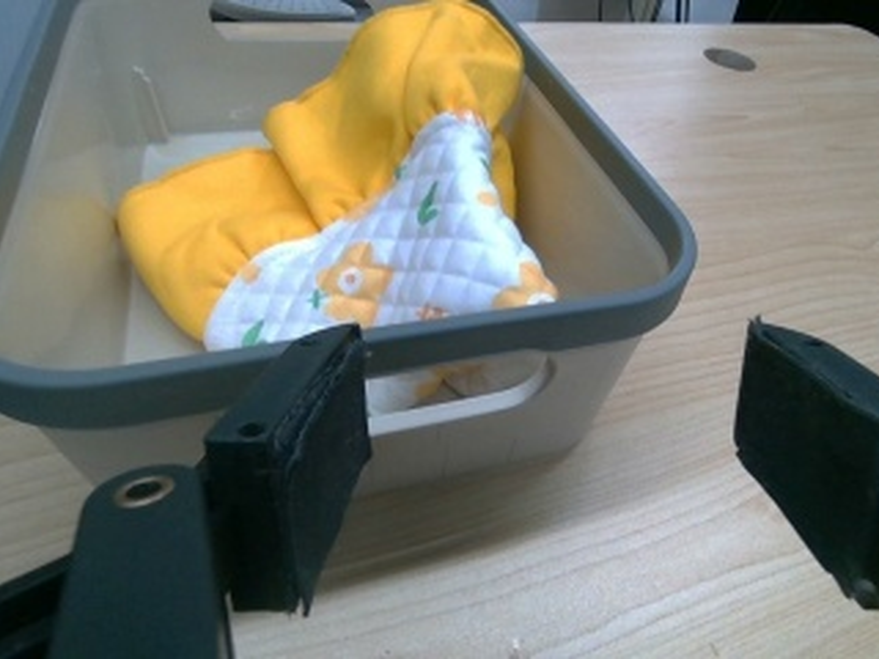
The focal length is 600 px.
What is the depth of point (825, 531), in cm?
8.0
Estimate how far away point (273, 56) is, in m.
0.33
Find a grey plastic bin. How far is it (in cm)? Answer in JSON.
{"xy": [146, 89], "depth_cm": 30.5}
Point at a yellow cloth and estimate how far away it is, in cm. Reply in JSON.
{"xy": [432, 61], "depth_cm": 21.8}
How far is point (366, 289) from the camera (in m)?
0.20
